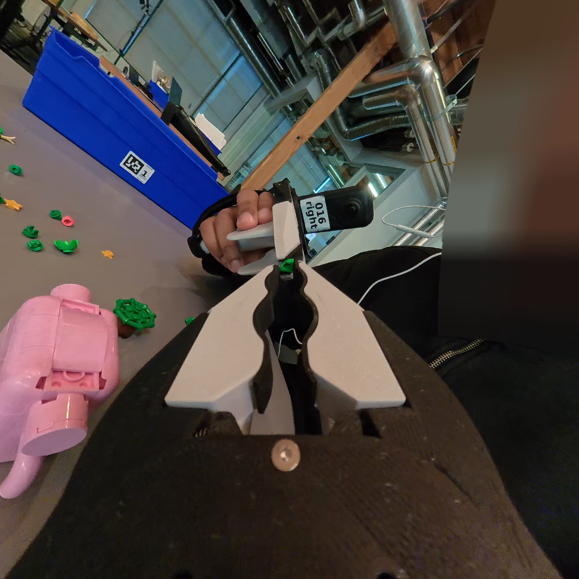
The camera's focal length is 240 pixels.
Prompt: what is distance of the grey table near (x=94, y=200) to the camera
Use a full sentence.
Response: The grey table near (x=94, y=200) sits 0.284 m from the camera.

Prompt: Estimate the distance between the camera and pixel (x=235, y=540). Use a full sentence.
Response: The camera depth at pixel (x=235, y=540) is 0.040 m.

Prompt: depth check: pixel (x=266, y=172) vs pixel (x=188, y=220), which is farther
Use a full sentence.
Response: Between pixel (x=266, y=172) and pixel (x=188, y=220), the one lying at greater depth is pixel (x=266, y=172).

Prompt: Which sits closer to the camera, pixel (x=524, y=414) or pixel (x=235, y=276), in this frame? Use a full sentence.
Response: Pixel (x=524, y=414) and pixel (x=235, y=276) differ in depth, and the closer of them is pixel (x=524, y=414).

Prompt: How far away does pixel (x=250, y=268) sit from the point where this was shot? Use a full sentence.
Response: The estimated depth of pixel (x=250, y=268) from the camera is 0.206 m.

Prompt: How much distance separates the camera from pixel (x=113, y=525)? Use a full sentence.
Response: The camera sees pixel (x=113, y=525) at a depth of 0.041 m.

Prompt: how far between pixel (x=235, y=540) and the grey table near (x=94, y=200)
Use a full sentence.
Response: The actual distance between pixel (x=235, y=540) and the grey table near (x=94, y=200) is close to 0.359 m.

